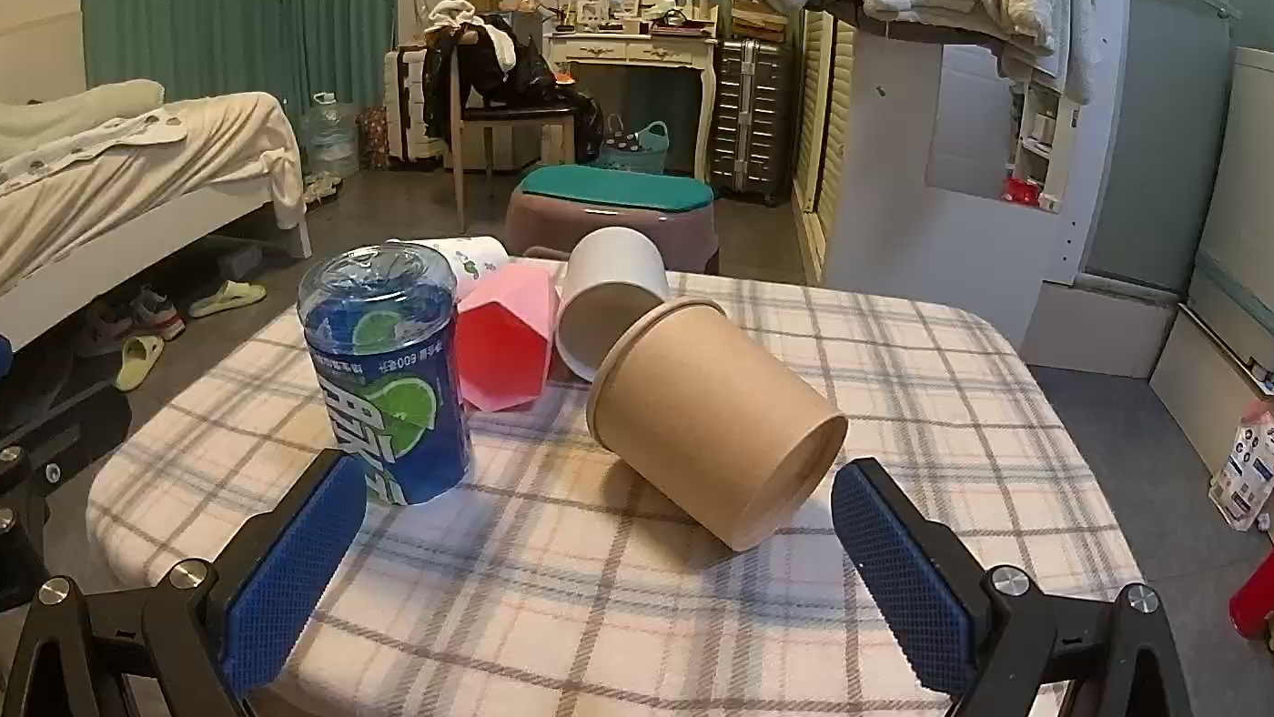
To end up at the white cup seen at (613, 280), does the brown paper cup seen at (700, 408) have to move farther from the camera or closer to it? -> farther
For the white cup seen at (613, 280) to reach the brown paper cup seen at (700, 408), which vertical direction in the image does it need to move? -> down
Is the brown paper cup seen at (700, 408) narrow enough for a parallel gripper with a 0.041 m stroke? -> No.
